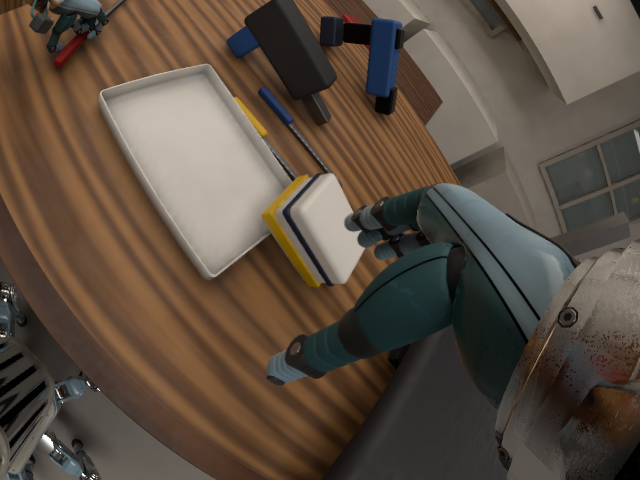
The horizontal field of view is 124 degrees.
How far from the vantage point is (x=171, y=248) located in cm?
33.4

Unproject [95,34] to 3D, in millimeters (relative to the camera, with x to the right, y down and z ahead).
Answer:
(-355, -325, 292)

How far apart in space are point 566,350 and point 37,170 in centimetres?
44.0

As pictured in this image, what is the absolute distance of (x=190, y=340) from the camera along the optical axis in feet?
1.03

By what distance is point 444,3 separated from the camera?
1.93m

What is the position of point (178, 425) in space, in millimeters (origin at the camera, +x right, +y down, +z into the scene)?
(-163, 214, 269)

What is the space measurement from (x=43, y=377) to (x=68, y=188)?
0.65m

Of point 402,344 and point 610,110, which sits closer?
point 402,344

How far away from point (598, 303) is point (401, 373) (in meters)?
0.39

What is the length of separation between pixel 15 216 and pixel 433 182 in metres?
0.99

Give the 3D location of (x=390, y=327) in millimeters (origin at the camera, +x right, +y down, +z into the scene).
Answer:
(20, 25, 82)

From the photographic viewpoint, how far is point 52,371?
0.68 m

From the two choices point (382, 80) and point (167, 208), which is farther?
point (382, 80)

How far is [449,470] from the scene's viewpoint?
0.37 meters

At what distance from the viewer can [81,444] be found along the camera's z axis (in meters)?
0.63

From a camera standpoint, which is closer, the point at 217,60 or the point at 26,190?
the point at 26,190

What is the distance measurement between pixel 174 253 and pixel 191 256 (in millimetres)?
25

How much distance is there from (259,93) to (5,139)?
43.1cm

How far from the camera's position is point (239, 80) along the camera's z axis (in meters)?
0.48

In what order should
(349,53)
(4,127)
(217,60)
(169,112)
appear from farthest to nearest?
(349,53)
(217,60)
(169,112)
(4,127)

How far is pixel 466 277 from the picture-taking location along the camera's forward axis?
67 millimetres

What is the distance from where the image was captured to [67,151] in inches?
10.43

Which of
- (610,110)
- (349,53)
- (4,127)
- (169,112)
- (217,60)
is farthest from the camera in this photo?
(610,110)
